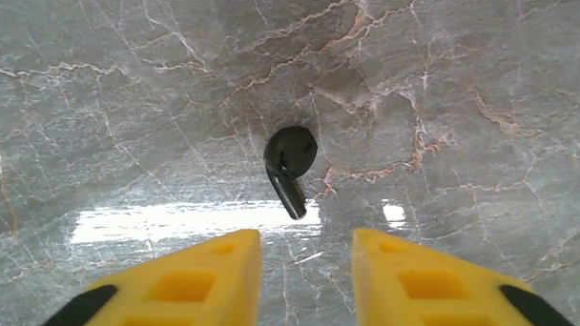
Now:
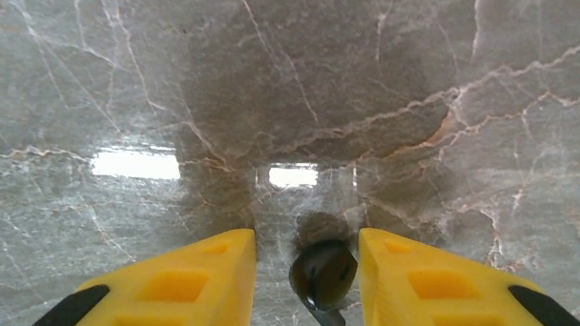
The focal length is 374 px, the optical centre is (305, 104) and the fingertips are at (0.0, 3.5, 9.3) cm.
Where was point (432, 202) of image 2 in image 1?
[362, 88]
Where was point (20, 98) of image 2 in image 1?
[58, 23]
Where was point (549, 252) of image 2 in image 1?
[461, 128]
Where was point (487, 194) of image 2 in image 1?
[402, 78]
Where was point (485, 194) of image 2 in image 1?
[399, 78]
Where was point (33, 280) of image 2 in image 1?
[57, 190]
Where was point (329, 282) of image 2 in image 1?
[295, 155]
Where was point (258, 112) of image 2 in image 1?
[225, 20]
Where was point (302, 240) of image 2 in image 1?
[267, 132]
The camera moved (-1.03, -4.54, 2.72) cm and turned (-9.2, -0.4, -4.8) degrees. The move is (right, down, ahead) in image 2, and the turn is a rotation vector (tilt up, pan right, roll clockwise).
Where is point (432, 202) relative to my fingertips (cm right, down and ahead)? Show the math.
In image 1: (362, 88)
Lens distortion: small
Without the rotation = (362, 88) rotated by (9.2, 0.4, 4.8) degrees = (370, 32)
Parallax in y = 32 - 202 = -170 px
Pixels from centre = 32 - 104 = -72 px
Depth = (focal length * move down - pixels from centre * move ahead) / parallax = (374 * (-4.54) - (-72) * 2.72) / (-170) = (-1697.96 - (-195.84)) / (-170) = -1502.12 / (-170) = 8.8 cm
Right of the camera = (x - centre x) * depth / focal length = (432 - 305) * 8.8 / 374 = 3.0 cm
Down from the camera = (y - centre y) * depth / focal length = (202 - 104) * 8.8 / 374 = 2.3 cm
Offset = (right, down, depth) - fingertips = (3.0, 2.3, 8.8) - (0.0, 3.5, 9.3) = (3.0, -1.2, -0.5) cm
Between the fingers? maybe
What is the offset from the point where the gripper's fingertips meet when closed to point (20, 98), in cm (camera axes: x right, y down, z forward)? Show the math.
In image 1: (58, 23)
Lens distortion: small
Without the rotation = (58, 23) rotated by (9.2, 0.4, 4.8) degrees = (59, -64)
Parallax in y = -64 - 98 = -162 px
Pixels from centre = -64 - 104 = -168 px
Depth = (focal length * move down - pixels from centre * move ahead) / parallax = (374 * (-4.54) - (-168) * 2.72) / (-162) = (-1697.96 - (-456.96)) / (-162) = -1241 / (-162) = 7.7 cm
Right of the camera = (x - centre x) * depth / focal length = (20 - 305) * 7.7 / 374 = -5.9 cm
Down from the camera = (y - centre y) * depth / focal length = (98 - 104) * 7.7 / 374 = -0.1 cm
Offset = (right, down, depth) - fingertips = (-5.9, -0.1, 7.7) - (0.0, 3.5, 9.3) = (-5.9, -3.6, -1.6) cm
Between the fingers? no
